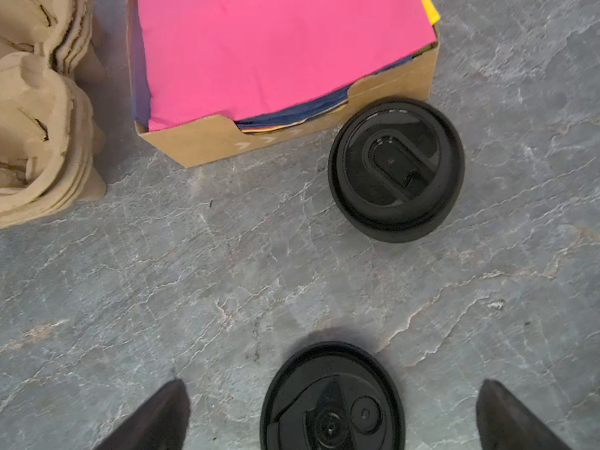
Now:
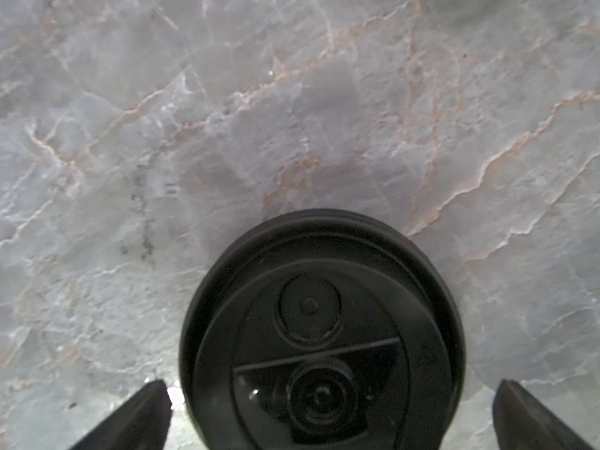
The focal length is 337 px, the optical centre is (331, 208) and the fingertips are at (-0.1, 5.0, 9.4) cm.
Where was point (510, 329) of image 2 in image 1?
[432, 407]
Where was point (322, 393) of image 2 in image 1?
[330, 428]
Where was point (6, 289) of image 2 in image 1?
[195, 374]
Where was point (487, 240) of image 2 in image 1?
[414, 356]
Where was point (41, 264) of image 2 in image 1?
[211, 362]
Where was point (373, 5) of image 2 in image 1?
[355, 249]
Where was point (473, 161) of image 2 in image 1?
[404, 316]
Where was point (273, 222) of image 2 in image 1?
[312, 345]
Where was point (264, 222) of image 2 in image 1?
[308, 345]
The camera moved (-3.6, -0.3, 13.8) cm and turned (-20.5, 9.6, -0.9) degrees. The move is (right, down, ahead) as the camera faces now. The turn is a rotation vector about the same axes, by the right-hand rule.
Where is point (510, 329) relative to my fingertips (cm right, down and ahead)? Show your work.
Match in image 1: (432, 407)
Lens distortion: small
Corrected for the turn = (432, 407) rotated by (20.5, -9.6, 0.9) degrees = (362, 265)
Disparity in x = 362 - 510 = -148 px
Pixels from centre = 362 - 331 = 31 px
Depth = (focal length · move right - pixels from centre · move ahead) / disparity = (337 · (-3.6) - 31 · 13.8) / (-148) = (-1213.2 - 427.8) / (-148) = -1641 / (-148) = 11.1 cm
Right of the camera ≈ 5.9 cm
Down from the camera ≈ 3.7 cm
Offset = (right, down, depth) - fingertips = (5.9, 3.7, 11.1) - (-0.1, 5.0, 9.4) = (6.0, -1.3, 1.7) cm
Between the fingers? no
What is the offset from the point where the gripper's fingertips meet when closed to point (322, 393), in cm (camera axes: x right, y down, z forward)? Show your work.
Match in image 1: (330, 428)
Lens distortion: small, but non-square pixels can throw off triangulation
Depth ≈ 9.0 cm
Right of the camera ≈ -0.2 cm
Down from the camera ≈ 4.6 cm
Offset = (right, down, depth) - fingertips = (-0.2, 4.6, 9.0) - (-0.1, 5.0, 9.4) = (-0.1, -0.4, -0.4) cm
Between the fingers? yes
